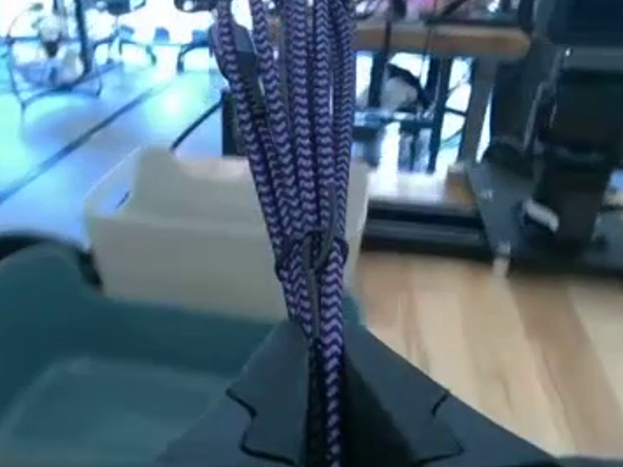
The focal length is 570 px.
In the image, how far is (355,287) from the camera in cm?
45.5

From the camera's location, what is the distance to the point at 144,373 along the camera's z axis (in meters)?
0.340

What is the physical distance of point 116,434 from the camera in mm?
305

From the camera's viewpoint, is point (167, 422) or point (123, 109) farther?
point (123, 109)

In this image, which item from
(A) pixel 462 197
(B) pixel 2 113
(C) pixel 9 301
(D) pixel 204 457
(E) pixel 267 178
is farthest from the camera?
(B) pixel 2 113

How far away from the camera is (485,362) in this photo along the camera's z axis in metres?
0.383

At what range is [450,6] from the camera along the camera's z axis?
164.0cm

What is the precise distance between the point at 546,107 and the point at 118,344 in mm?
351

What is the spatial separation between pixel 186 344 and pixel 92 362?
0.212ft

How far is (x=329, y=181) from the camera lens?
10.6 cm

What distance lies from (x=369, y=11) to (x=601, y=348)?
56.43 inches

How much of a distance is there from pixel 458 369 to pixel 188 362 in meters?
0.175

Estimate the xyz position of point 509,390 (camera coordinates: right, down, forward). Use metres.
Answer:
(0.123, 0.098, 0.360)

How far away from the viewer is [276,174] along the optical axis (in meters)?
0.106

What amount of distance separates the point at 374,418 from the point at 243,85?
0.067 metres

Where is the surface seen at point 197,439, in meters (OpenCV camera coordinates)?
(-0.013, 0.023, 0.062)

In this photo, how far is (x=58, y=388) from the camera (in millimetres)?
327

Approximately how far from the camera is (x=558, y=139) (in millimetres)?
444

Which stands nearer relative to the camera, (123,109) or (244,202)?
(244,202)

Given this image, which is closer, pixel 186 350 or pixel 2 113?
pixel 186 350

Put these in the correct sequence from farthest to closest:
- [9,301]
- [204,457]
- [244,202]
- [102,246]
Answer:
1. [244,202]
2. [102,246]
3. [9,301]
4. [204,457]

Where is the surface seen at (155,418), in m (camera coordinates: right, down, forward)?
(-0.090, 0.106, 0.316)

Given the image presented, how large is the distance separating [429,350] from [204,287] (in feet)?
0.523
